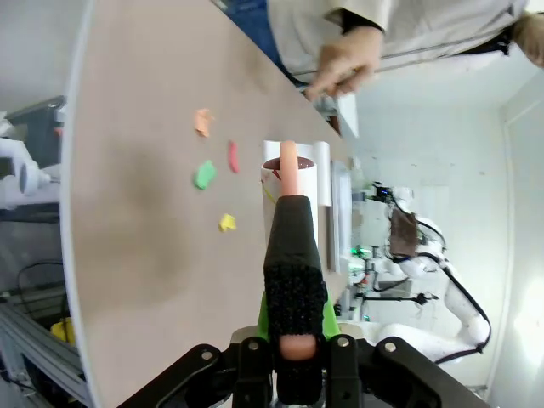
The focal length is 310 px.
Prompt: Which of the two, point <121, 218> or point <427, 133>, is further from the camera? Format: JSON
Response: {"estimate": "point <427, 133>"}

Prompt: What is the true 3D distance from point <341, 391> to point <121, 218>? Use inches. Format: JSON
Response: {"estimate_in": 8.4}

Prompt: What's the range from the camera to point <319, 144>? Use inches. Format: JSON
Response: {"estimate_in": 20.2}

Prompt: Depth reading at point <145, 282>? Use inches. Format: JSON
Response: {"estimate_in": 9.9}

Prompt: Relative to the camera, is point <487, 35> nearer than point <341, 391>? Format: JSON
Response: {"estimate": false}

Prompt: Please report the distance between the lens and point <147, 133>. Use inches. Format: JSON
Response: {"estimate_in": 10.1}

